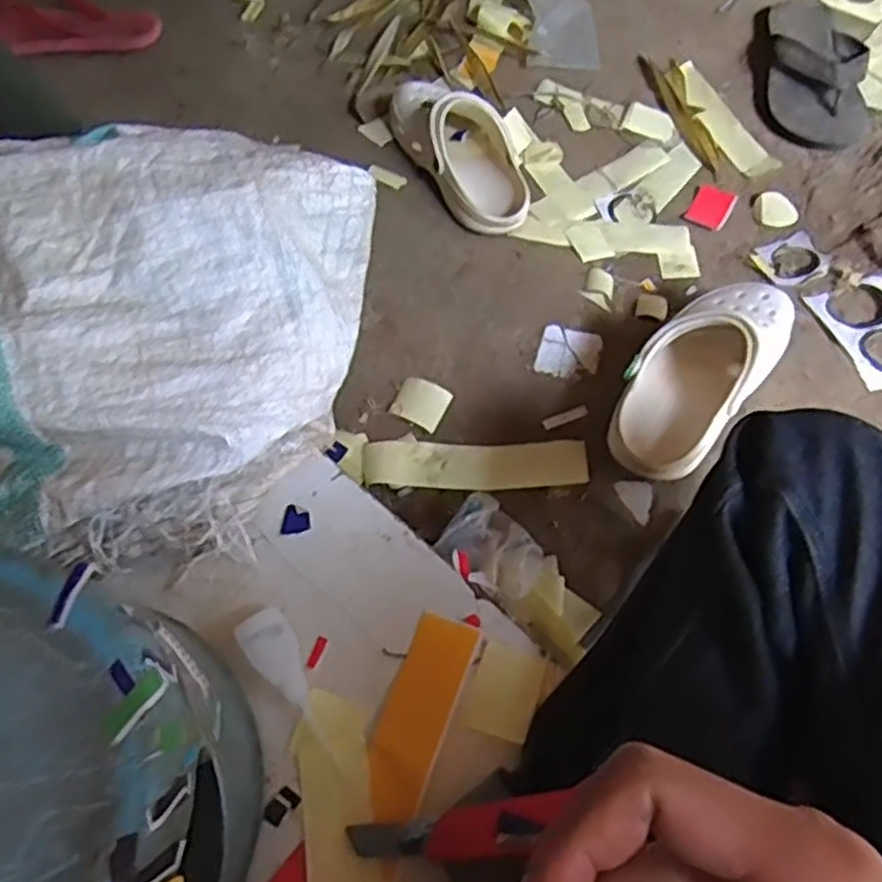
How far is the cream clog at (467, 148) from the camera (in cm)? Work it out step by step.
Opposite edges: (409, 81), (519, 227)
Real span ≈ 20.4 cm
Apparent span = sqrt((519 - 409)^2 + (227 - 81)^2) = 183 px
Focal length ≈ 780 px
Distance from the camera = focal length * real span / apparent span = 780 * 20.4 / 183 = 87.0 cm
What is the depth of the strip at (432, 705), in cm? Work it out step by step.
Opposite edges: (451, 620), (376, 820)
Real span ≈ 13.6 cm
Apparent span = sqrt((451 - 376)^2 + (820 - 620)^2) = 214 px
Distance from the camera = focal length * real span / apparent span = 780 * 13.6 / 214 = 49.6 cm
